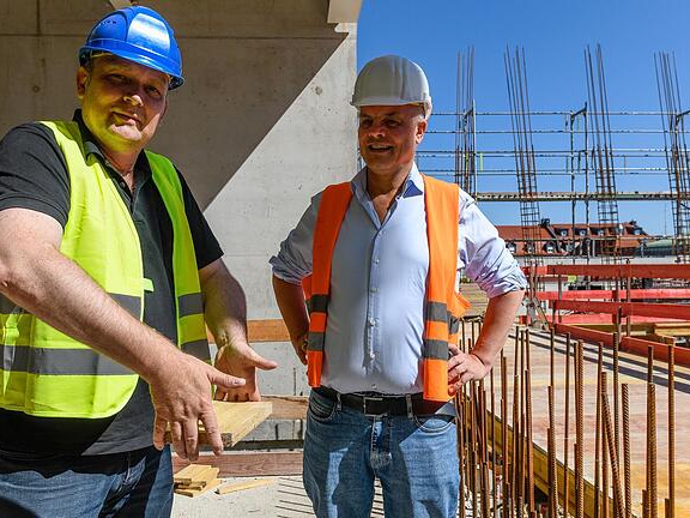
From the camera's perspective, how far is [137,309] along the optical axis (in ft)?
5.24

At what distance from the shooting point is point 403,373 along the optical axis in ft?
6.99

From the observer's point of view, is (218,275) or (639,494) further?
(639,494)

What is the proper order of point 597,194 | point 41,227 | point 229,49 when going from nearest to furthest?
point 41,227, point 229,49, point 597,194

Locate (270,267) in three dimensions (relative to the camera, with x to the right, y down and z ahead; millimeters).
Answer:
(-659, 79, 5354)

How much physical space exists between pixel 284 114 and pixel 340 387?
3.65 metres

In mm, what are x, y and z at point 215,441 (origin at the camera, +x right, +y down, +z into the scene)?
(-274, 385, 1281)

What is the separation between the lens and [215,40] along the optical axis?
530 cm

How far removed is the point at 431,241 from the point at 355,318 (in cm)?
39

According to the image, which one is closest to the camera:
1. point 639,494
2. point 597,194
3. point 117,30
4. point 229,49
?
point 117,30

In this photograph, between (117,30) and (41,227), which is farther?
(117,30)

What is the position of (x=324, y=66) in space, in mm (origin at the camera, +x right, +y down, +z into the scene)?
(-186, -1683, 5356)

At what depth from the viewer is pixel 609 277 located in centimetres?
930

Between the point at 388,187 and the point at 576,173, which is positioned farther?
the point at 576,173

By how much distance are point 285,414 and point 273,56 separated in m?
3.07

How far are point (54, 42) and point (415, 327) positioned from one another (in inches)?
181

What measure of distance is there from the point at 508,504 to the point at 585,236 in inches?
815

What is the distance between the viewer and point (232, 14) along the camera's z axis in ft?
17.4

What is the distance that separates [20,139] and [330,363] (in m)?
1.25

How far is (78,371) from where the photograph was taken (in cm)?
150

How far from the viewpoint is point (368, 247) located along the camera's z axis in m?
2.23

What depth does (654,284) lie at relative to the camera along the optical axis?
21.4m

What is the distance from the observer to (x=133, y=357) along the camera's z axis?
1.16 m
